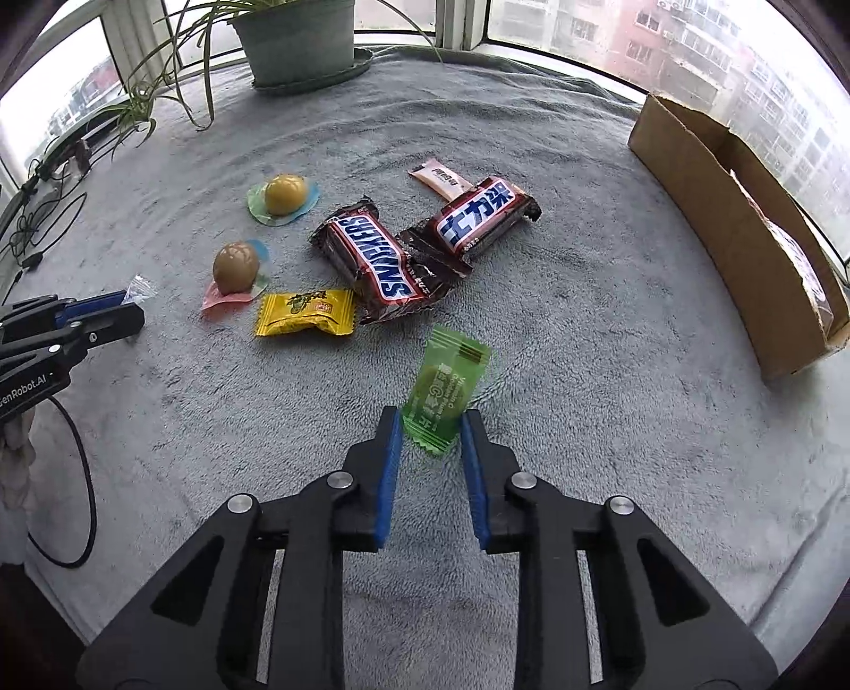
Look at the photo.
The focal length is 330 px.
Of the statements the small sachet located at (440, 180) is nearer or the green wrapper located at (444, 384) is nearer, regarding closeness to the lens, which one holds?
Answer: the green wrapper is nearer
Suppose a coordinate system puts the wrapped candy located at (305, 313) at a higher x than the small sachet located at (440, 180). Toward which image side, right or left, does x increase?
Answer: left
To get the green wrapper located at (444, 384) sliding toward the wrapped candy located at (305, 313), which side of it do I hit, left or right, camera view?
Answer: right
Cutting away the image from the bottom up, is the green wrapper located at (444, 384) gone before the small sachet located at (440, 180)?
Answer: yes
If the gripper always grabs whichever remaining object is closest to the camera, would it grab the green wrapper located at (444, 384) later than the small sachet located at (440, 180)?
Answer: no
